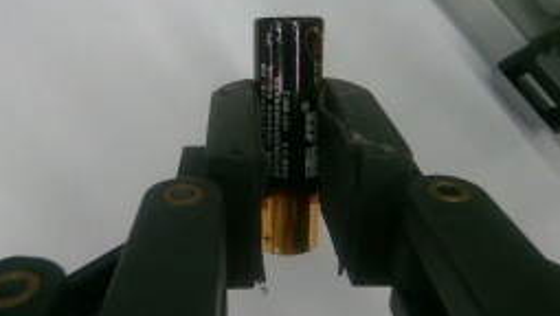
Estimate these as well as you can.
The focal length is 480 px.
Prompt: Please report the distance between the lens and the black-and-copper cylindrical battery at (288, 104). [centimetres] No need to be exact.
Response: Estimated at 9 cm.

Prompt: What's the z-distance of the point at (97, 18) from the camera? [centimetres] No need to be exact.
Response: That's 15 cm.

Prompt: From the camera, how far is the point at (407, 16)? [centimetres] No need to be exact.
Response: Its depth is about 15 cm.

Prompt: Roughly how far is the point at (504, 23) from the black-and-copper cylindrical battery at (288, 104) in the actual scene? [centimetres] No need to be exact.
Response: Close to 9 cm.

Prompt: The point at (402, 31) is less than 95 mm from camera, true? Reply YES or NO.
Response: NO

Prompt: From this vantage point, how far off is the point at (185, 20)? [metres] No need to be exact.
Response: It's about 0.15 m away.

